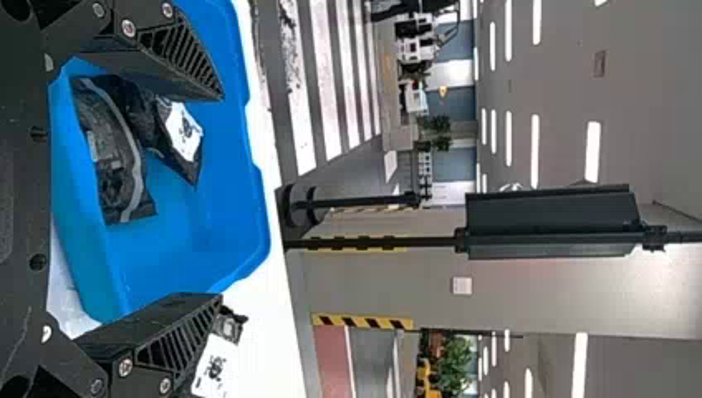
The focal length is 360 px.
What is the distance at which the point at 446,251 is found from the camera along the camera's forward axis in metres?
2.499

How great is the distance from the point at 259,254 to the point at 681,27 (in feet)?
11.344

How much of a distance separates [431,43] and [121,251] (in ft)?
34.867

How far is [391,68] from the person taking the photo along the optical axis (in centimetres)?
762.9

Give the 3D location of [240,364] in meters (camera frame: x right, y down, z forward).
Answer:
(-0.166, 0.250, 0.536)

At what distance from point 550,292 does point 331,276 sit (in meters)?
1.530

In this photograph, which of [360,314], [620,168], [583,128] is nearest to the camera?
[360,314]

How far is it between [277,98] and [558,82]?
4.327 meters

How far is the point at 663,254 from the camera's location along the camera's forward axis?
218.3 centimetres

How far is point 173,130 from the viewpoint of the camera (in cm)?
35.4

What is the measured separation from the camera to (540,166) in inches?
232.21

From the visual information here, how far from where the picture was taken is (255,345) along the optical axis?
579mm

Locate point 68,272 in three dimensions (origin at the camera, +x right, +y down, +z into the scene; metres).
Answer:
(-0.235, 0.062, 0.295)

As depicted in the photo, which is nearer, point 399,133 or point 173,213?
point 173,213

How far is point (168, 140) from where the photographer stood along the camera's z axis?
1.149ft

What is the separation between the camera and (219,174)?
0.457 m

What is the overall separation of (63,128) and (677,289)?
3035mm

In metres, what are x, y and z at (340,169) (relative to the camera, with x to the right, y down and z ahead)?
(-0.124, -0.303, 3.939)

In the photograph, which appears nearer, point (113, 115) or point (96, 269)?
point (96, 269)

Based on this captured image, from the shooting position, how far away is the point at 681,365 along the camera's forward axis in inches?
101.77

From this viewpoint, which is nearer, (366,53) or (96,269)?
(96,269)

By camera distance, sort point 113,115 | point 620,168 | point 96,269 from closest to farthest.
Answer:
point 96,269, point 113,115, point 620,168

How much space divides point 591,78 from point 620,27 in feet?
2.180
